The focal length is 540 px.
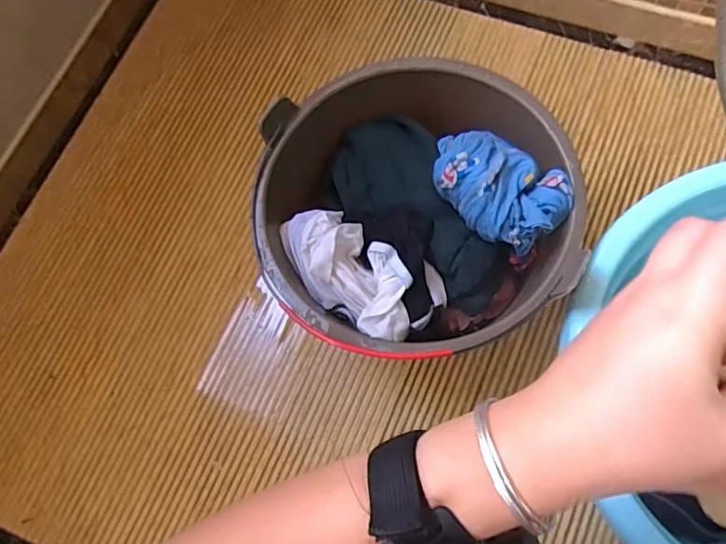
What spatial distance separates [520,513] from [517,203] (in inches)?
11.43

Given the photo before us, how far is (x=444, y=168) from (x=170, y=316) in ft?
1.221

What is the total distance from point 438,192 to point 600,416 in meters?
0.297

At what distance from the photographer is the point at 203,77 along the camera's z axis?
2.444 ft

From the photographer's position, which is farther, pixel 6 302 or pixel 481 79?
pixel 6 302

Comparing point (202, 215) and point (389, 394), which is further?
point (202, 215)

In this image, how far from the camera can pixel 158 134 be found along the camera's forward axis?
72.6cm

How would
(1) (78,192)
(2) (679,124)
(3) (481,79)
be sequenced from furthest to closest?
(1) (78,192)
(2) (679,124)
(3) (481,79)

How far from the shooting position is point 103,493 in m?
0.581

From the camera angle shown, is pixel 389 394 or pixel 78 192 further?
pixel 78 192

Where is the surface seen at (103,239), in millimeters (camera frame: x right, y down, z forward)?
(-306, -37, 678)

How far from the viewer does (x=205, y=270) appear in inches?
25.81

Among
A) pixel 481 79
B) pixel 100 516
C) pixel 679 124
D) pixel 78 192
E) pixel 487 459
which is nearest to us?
pixel 487 459

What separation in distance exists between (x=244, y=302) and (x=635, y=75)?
0.550 meters

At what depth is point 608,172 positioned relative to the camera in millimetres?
635

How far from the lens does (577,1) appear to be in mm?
731

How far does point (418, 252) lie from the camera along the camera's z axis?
46.3cm

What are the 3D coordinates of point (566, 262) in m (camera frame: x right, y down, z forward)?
(0.164, -0.007, 0.423)

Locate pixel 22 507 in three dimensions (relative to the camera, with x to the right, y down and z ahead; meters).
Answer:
(-0.348, 0.244, 0.574)

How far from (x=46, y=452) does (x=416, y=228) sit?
0.461 metres

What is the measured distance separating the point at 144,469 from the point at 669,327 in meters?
0.557

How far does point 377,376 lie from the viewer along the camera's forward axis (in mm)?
586

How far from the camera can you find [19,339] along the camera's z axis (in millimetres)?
633
